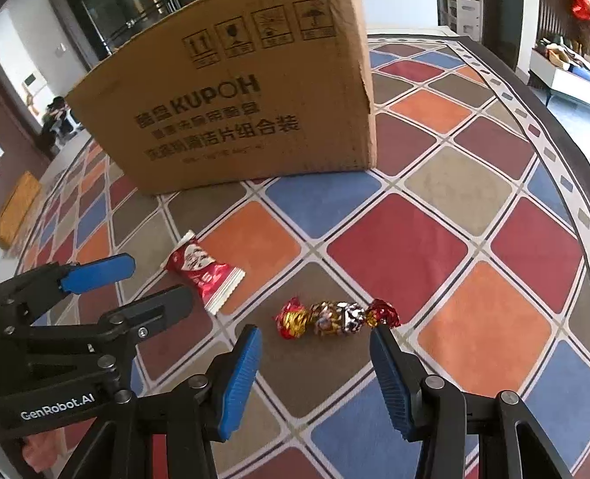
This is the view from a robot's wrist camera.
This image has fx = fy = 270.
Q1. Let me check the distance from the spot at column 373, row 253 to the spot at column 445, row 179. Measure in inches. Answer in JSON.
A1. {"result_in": 3.3}

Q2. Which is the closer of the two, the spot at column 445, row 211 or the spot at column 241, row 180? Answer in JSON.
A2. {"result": "spot at column 445, row 211"}

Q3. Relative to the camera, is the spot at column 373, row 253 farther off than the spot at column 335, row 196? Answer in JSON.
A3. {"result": false}

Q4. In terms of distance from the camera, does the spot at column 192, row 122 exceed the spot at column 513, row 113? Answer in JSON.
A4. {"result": false}

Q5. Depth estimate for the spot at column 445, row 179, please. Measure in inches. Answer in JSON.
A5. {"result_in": 6.8}

